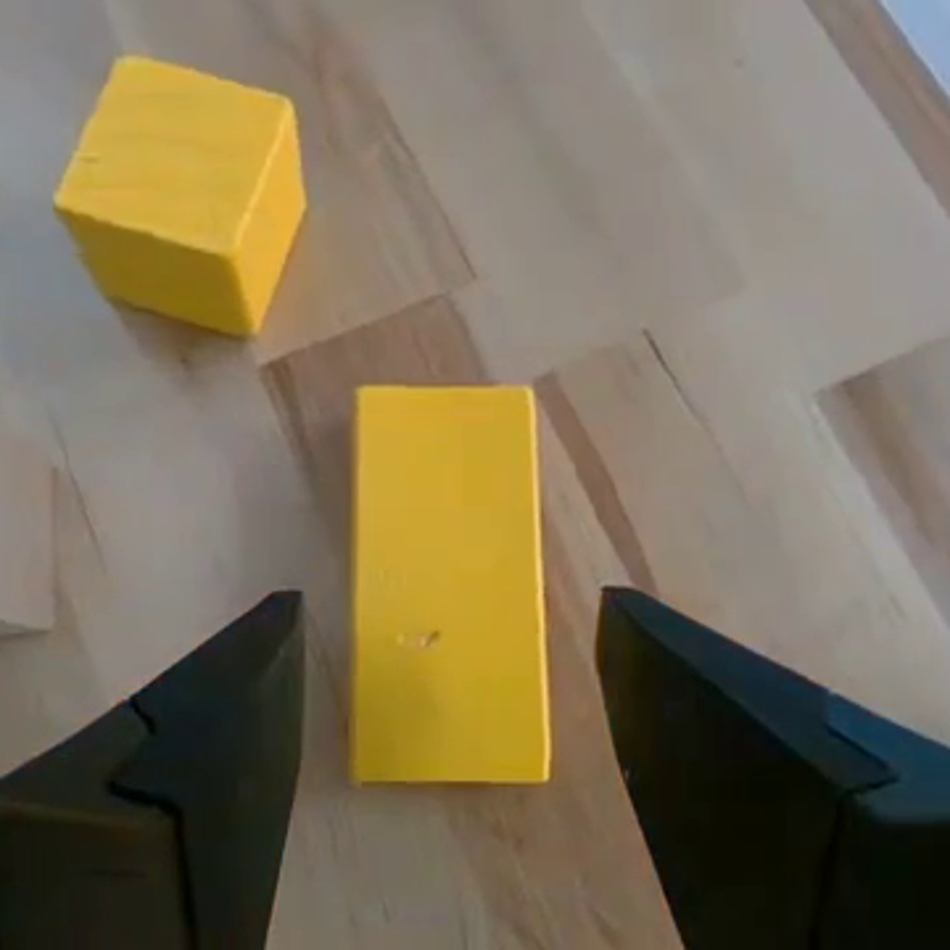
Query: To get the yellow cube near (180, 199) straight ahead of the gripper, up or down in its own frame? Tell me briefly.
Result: Move the gripper up.
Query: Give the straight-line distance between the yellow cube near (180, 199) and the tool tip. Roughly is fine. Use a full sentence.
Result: The yellow cube near (180, 199) is located 8 cm from the end effector's fingertips.
